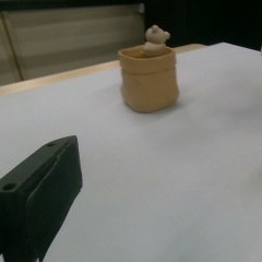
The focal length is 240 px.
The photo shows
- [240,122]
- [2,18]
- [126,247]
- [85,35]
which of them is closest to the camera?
[126,247]

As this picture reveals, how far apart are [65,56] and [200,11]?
84.7 cm

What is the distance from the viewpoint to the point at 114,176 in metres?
0.23

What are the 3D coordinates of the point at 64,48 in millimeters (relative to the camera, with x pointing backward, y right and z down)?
(-1504, -397, -504)

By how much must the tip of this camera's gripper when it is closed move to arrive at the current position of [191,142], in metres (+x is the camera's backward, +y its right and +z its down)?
(-0.162, 0.048, 0.006)

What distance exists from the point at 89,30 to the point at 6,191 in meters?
1.62

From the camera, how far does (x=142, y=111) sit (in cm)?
33.2

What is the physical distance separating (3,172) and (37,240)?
0.21m

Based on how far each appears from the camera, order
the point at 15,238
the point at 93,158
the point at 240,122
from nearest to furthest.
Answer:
the point at 15,238, the point at 93,158, the point at 240,122

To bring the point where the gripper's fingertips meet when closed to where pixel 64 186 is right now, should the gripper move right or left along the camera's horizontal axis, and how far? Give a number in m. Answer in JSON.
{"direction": "left", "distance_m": 0.046}

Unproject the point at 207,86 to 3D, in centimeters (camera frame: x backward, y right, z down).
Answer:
(-40.2, 13.5, -7.8)

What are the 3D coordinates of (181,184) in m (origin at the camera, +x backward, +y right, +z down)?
(-0.221, 0.048, 0.050)

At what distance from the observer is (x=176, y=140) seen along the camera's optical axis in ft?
0.92

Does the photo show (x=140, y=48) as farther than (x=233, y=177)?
Yes

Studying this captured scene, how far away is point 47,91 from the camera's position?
1.340ft

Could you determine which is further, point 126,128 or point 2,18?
point 2,18

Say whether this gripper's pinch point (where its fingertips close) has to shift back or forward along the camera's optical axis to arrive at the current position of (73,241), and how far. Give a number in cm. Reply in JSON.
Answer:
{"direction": "forward", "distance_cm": 7.0}

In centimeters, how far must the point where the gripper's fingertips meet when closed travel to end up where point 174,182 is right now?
12.1

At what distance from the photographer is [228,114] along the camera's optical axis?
0.32 m

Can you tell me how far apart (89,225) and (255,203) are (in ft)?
0.46

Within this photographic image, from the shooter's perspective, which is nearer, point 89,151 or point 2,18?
point 89,151

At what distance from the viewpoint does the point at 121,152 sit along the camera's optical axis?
0.27 meters

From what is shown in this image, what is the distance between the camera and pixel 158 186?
22.1cm

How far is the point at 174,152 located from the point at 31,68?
1.41m

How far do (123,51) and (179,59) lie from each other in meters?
0.24

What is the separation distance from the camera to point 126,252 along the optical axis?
17.1 cm

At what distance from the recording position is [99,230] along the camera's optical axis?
0.19 metres
